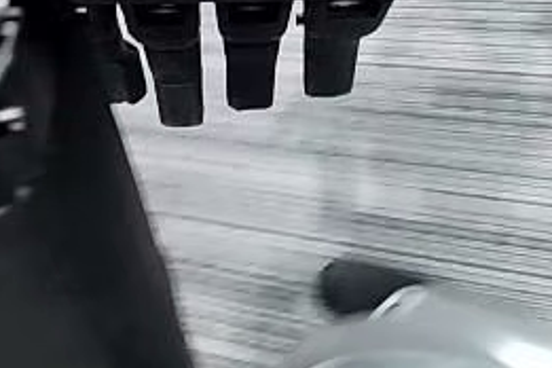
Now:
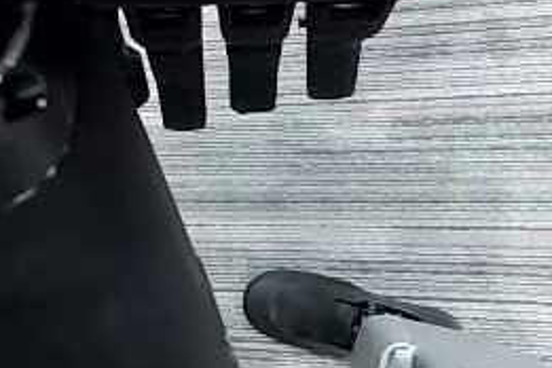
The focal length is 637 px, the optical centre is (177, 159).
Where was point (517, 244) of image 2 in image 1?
[544, 220]
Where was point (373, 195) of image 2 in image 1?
[409, 157]
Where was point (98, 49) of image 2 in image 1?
on the gripper
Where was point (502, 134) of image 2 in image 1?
[545, 113]
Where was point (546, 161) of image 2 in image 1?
out of view
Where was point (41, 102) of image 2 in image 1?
on the gripper
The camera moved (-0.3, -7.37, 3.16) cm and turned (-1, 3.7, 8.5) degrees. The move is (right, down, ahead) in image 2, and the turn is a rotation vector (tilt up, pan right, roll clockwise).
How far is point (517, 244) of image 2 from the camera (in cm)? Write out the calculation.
Same point in image 1: (544, 220)
Lens distortion: small
Corrected for the turn = (544, 220) rotated by (1, -3.7, -8.5) degrees = (495, 157)
Shift in y = 157 - 244 = -87 px
Pixels from centre = 157 - 159 = -2 px
Depth = (focal length * move down - pixels from centre * move ahead) / shift = (637 * (-7.37) - (-2) * 3.16) / (-87) = (-4694.69 - (-6.32)) / (-87) = -4688.37 / (-87) = 53.9 cm
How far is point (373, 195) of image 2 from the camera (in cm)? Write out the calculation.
Same point in image 1: (409, 157)
Lens distortion: small
Corrected for the turn = (409, 157) rotated by (1, -3.7, -8.5) degrees = (360, 115)
Shift in y = 115 - 195 = -80 px
Pixels from centre = 115 - 159 = -44 px
Depth = (focal length * move down - pixels from centre * move ahead) / shift = (637 * (-7.37) - (-44) * 3.16) / (-80) = (-4694.69 - (-139.04)) / (-80) = -4555.65 / (-80) = 56.9 cm
